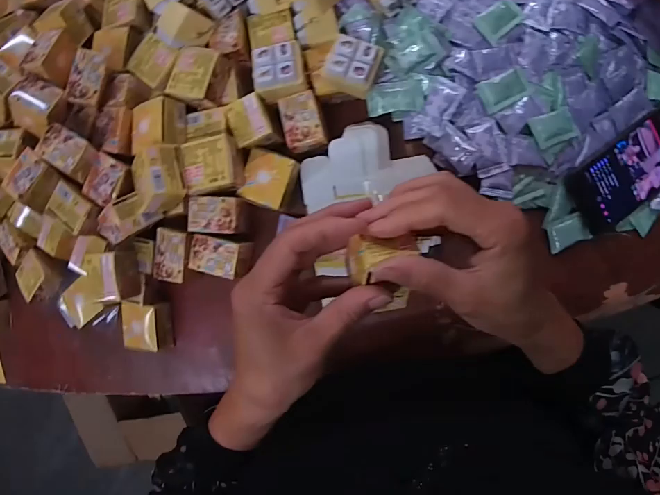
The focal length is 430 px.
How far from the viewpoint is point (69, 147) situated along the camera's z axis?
324 mm

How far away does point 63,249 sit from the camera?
15.48 inches

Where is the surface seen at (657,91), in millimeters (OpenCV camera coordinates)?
(355, -160, 336)

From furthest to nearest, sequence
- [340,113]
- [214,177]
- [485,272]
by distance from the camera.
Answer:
[340,113]
[214,177]
[485,272]

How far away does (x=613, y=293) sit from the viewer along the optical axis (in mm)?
382

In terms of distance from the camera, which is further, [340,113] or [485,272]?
[340,113]

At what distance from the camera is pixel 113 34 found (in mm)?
362

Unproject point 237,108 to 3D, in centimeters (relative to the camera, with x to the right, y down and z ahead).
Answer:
(-8.8, -12.9, 37.9)

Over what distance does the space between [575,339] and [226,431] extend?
0.877ft

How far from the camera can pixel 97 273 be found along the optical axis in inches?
13.97

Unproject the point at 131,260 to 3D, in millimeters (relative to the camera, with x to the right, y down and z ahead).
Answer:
(-198, 16, 393)

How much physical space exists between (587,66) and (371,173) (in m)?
0.255

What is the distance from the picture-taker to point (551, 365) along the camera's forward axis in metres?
0.281

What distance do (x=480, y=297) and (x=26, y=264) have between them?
48.2cm

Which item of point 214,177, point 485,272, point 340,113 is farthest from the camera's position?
point 340,113

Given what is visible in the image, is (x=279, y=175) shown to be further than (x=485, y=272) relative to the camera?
Yes

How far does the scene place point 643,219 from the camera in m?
0.367

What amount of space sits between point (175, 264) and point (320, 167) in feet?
0.563

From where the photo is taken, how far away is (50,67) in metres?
0.308

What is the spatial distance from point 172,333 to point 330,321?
0.261 meters

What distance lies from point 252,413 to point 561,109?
0.390 m

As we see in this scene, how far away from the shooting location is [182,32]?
355 mm

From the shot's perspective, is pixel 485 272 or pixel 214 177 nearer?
pixel 485 272
